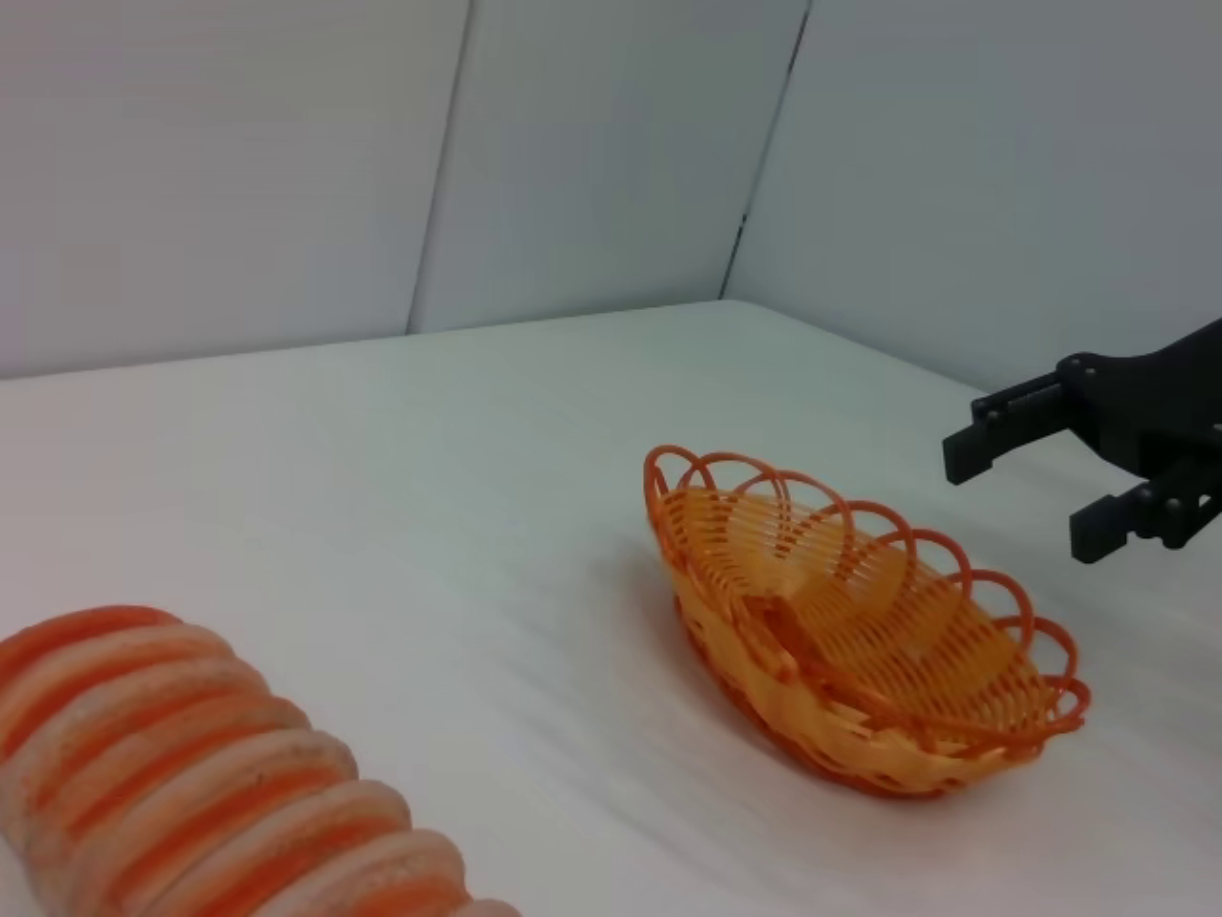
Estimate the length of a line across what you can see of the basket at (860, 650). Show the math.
Actual span: about 12.8 cm
Edge pixels: (661, 548), (1051, 737)
Span in the image = sqrt((1051 - 661)^2 + (737 - 548)^2) = 433 px
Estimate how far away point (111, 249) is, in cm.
44.8
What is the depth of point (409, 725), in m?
0.31
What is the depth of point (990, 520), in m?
0.57
